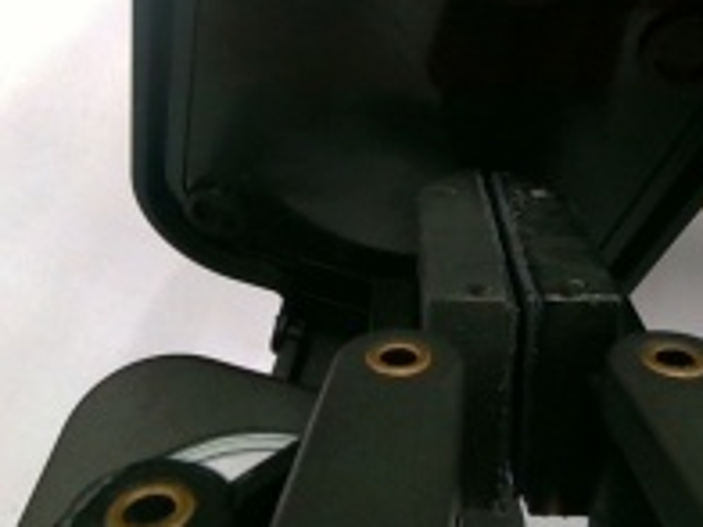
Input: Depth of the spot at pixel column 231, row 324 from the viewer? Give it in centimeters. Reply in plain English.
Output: The camera sees the spot at pixel column 231, row 324 at a depth of 22.2 cm.
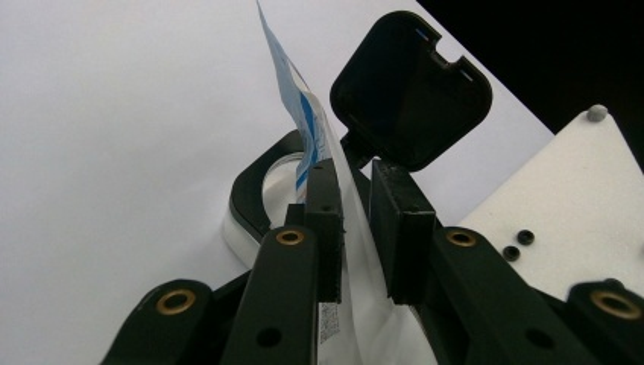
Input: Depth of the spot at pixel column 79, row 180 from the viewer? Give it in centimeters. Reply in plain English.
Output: The camera sees the spot at pixel column 79, row 180 at a depth of 22.5 cm.
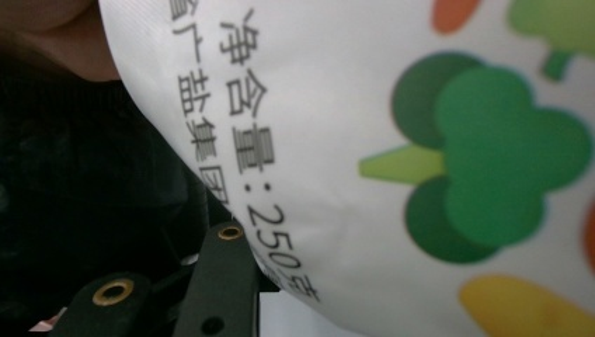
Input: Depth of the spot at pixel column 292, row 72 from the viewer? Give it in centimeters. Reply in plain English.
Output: The camera sees the spot at pixel column 292, row 72 at a depth of 5.6 cm.
